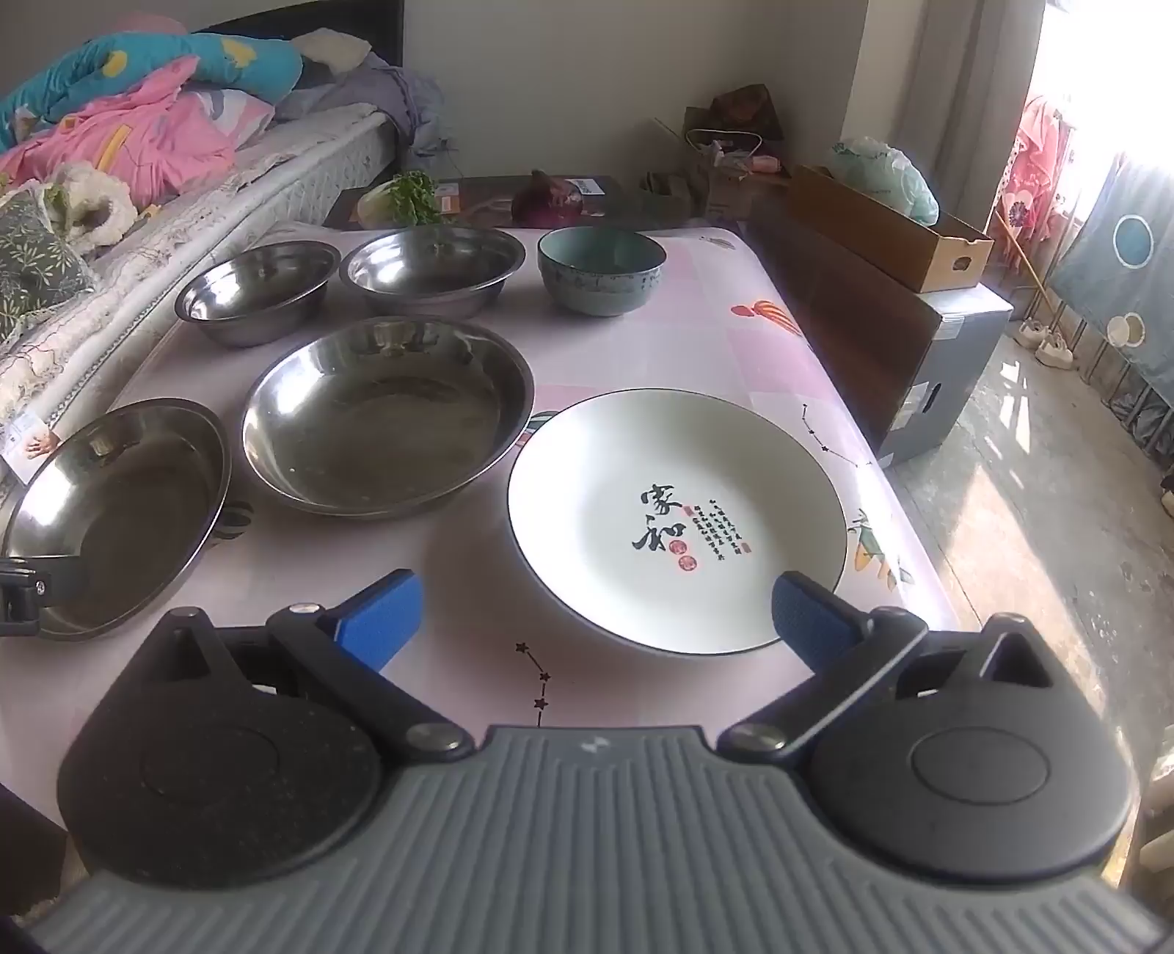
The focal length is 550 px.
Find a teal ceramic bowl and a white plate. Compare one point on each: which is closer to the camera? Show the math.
Teal ceramic bowl: pixel (609, 279), depth ≈ 43.3 cm
White plate: pixel (621, 488), depth ≈ 32.2 cm
Compare the depths: 32.2 < 43.3
Closer to the camera: white plate
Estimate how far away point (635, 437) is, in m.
0.344
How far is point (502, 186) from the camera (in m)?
0.935
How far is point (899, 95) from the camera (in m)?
1.186
